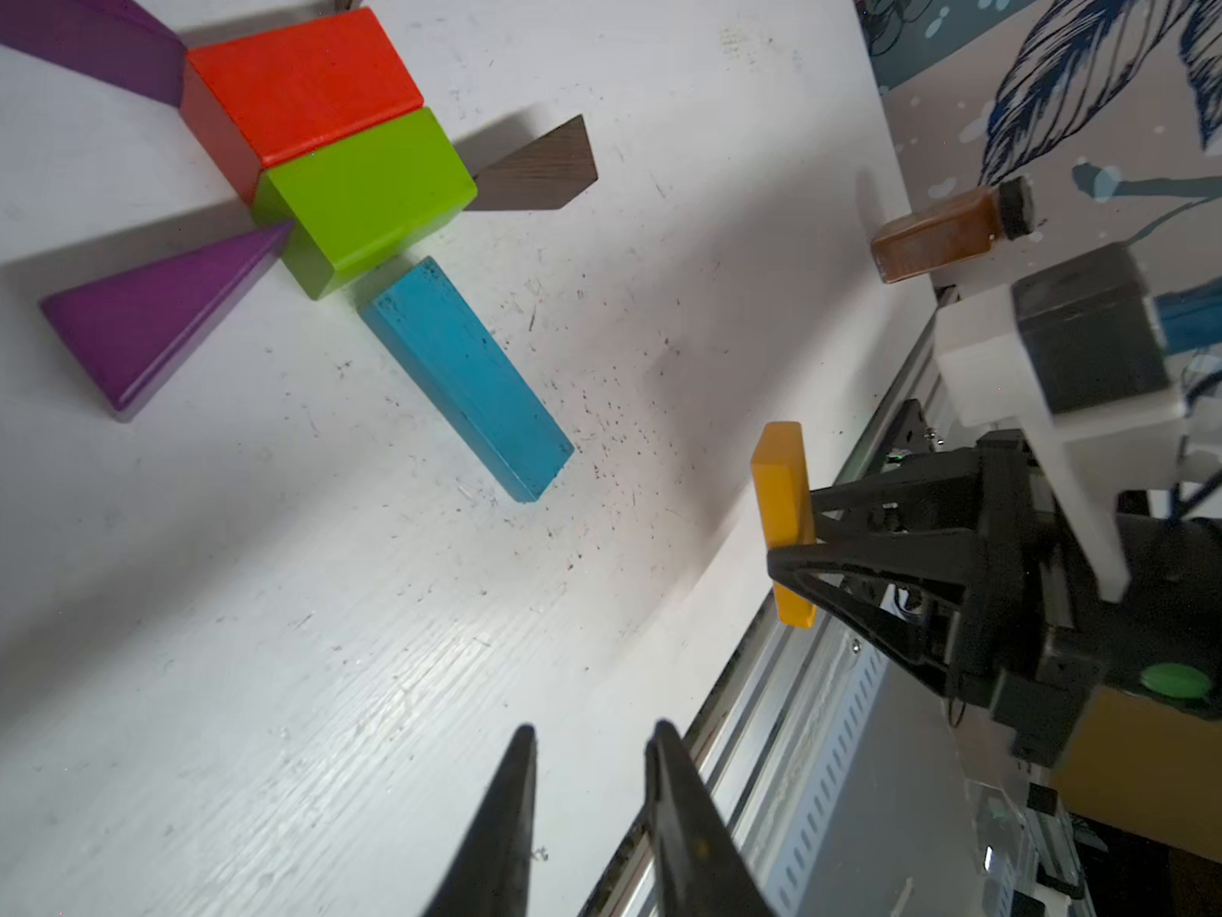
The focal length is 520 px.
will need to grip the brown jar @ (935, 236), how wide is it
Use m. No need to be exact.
About 0.05 meters across.
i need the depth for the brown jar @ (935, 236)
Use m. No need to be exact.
It's roughly 0.43 meters from the lens.
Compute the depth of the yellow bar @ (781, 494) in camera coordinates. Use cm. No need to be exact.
About 22 centimeters.
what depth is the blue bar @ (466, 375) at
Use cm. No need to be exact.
Roughly 19 centimeters from the viewpoint.
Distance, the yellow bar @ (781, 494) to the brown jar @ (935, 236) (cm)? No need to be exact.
Looks like 35 centimeters.
